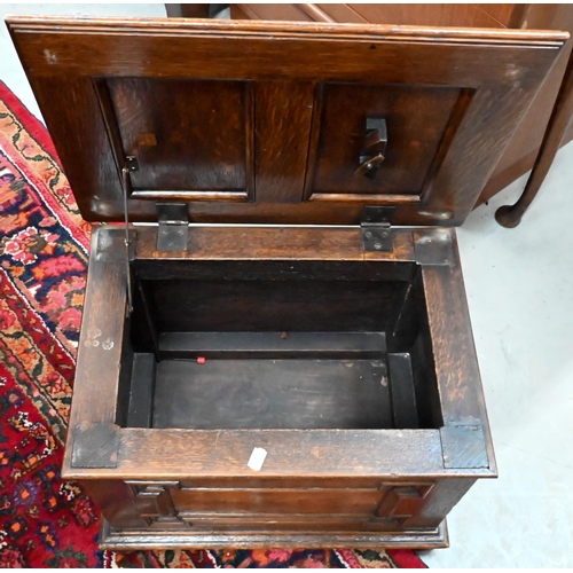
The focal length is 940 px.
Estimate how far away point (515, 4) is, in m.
1.312
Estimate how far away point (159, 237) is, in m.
1.367
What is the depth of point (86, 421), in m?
1.247
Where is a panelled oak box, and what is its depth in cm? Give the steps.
Position in the image: (280, 269)
Edge pixels: (275, 544), (280, 26)
Size in pixels = sqrt((280 - 275)**2 + (544 - 26)**2) = 518 px
Real size ~ 72.6 cm
Distance from the camera = focal length * real size / size in pixels = 940 * 72.6 / 518 = 131.7 cm
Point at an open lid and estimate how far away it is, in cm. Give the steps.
Position in the image: (279, 114)
Edge pixels: (40, 104), (517, 118)
Size in pixels = sqrt((517 - 40)**2 + (118 - 104)**2) = 477 px
Real size ~ 61.1 cm
Distance from the camera = focal length * real size / size in pixels = 940 * 61.1 / 477 = 120.4 cm
